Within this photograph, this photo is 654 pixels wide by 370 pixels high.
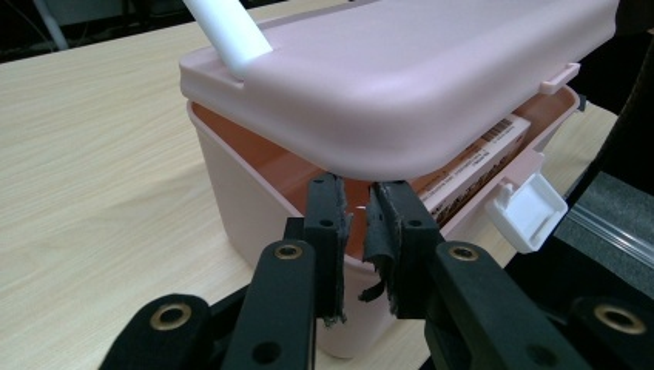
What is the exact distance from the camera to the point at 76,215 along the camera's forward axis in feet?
0.93

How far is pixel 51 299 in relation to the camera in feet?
0.76

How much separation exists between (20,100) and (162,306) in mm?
482

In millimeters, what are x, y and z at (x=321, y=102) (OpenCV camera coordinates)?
(-1, -24, 96)

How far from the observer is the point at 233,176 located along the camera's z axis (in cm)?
17.8

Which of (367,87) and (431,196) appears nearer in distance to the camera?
(367,87)

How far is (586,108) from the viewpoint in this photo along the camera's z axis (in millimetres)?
455

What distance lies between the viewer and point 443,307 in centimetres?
7.1

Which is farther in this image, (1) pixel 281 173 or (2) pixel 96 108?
(2) pixel 96 108

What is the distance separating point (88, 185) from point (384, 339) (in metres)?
0.29

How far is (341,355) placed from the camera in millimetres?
204

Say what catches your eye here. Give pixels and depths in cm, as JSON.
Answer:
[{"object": "raised lid", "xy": [401, 76], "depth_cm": 9.4}, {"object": "pink box", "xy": [255, 201], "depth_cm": 17.3}, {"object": "printed packet", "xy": [474, 165], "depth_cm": 20.9}]

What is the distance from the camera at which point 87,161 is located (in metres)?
0.33

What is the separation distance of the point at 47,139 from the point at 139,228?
0.18m

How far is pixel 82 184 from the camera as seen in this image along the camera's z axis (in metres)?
0.31

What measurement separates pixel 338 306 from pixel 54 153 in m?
0.38

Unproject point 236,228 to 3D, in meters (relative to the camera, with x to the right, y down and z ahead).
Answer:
(-0.062, 0.031, 0.232)

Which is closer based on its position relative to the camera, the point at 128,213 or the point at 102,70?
the point at 128,213
